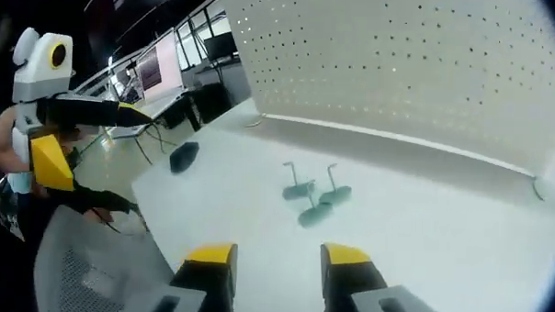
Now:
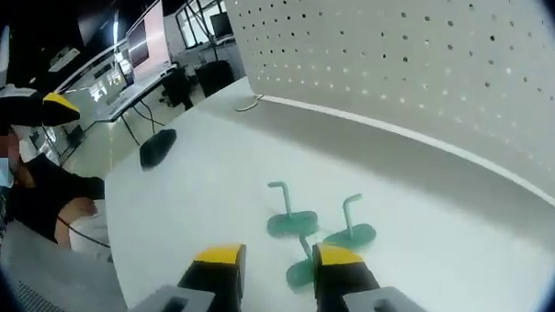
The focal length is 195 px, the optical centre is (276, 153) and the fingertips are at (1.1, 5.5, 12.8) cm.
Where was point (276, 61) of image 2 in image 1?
[279, 86]
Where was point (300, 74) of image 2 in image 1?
[299, 96]
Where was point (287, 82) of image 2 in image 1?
[289, 102]
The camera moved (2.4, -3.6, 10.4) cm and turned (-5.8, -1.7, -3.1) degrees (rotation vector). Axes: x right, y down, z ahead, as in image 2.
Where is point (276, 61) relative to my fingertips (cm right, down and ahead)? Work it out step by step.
In image 1: (279, 86)
Lens distortion: too large to triangulate
Estimated depth ≈ 29.5 cm
Right of the camera ≈ 0.0 cm
Down from the camera ≈ -15.1 cm
Offset = (right, down, depth) - fingertips = (0.0, -15.1, 29.5) - (1.1, 5.5, 12.8) = (-1.1, -20.6, 16.7) cm
Is that point where the fingertips would close? no
